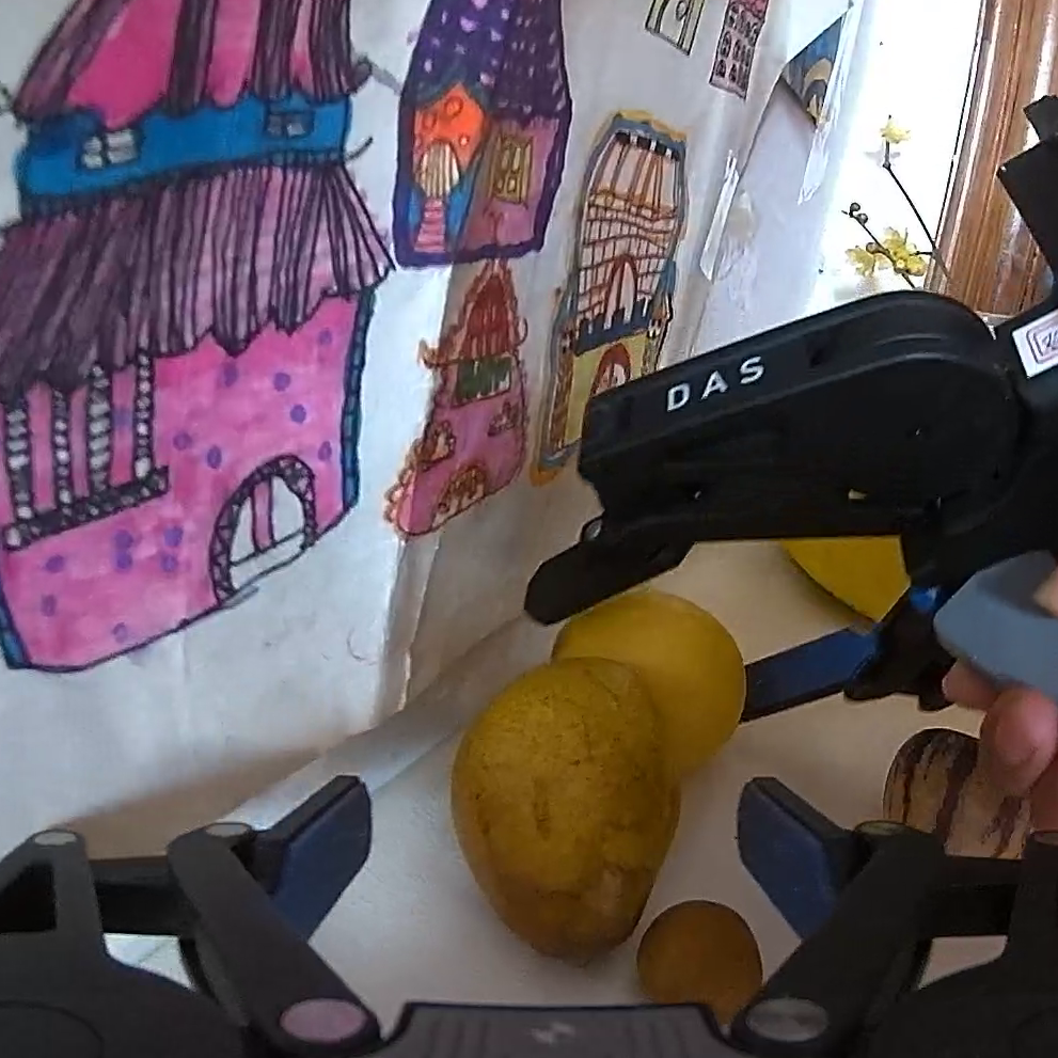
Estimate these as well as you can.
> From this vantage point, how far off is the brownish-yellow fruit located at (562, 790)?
~15.7 cm
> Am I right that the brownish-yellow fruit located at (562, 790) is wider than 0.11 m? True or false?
false
